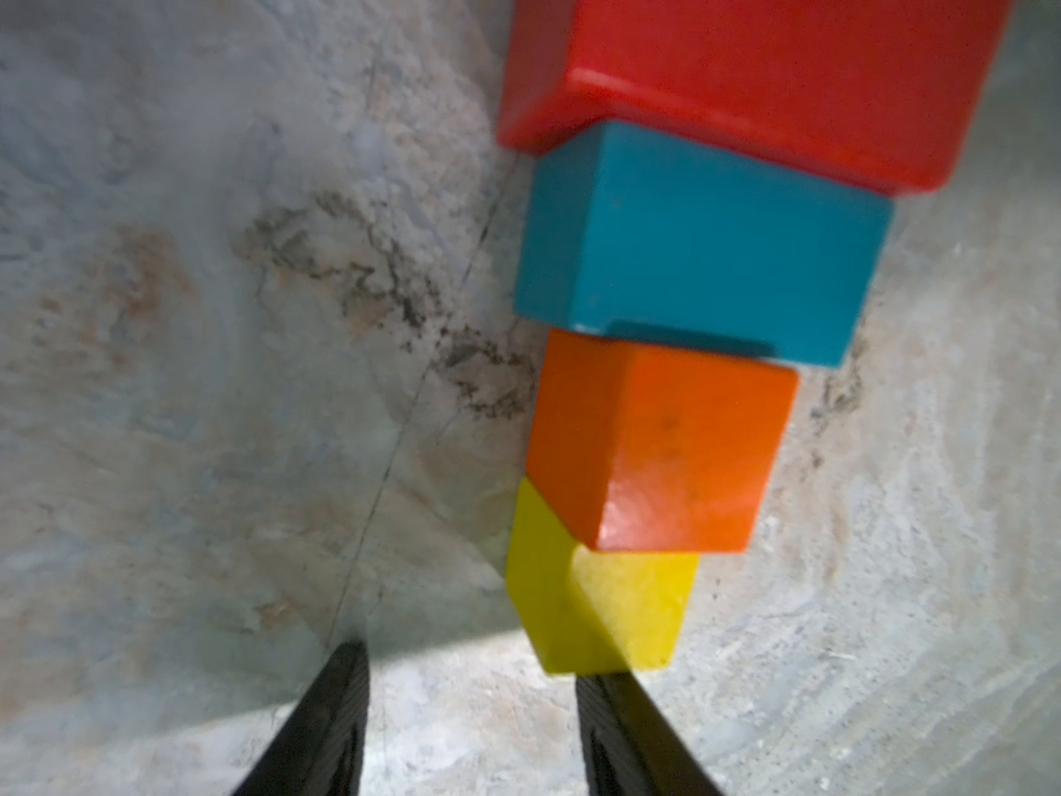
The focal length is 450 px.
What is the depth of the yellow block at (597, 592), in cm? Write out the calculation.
True size ≈ 3.3 cm
Edges: (506, 567), (684, 616)
Size in pixels = √((684 - 506)² + (616 - 567)²) = 185 px
Distance = focal length · true size / size in pixels = 450 · 3.3 / 185 = 8.0 cm
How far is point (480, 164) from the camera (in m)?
0.075
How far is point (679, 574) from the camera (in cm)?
7.6
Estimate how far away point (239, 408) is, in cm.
7.8
